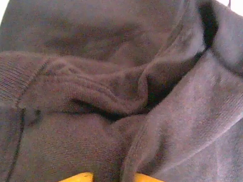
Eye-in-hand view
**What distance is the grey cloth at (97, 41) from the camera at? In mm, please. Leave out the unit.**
211

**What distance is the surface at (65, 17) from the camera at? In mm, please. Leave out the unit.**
211

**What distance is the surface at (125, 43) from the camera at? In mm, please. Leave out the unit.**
215

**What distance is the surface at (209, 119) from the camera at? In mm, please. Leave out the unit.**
121

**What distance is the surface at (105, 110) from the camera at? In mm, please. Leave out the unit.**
142

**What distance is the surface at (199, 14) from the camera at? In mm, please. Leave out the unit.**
142

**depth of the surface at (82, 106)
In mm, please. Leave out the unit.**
140

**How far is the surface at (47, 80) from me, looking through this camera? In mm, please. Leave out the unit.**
133

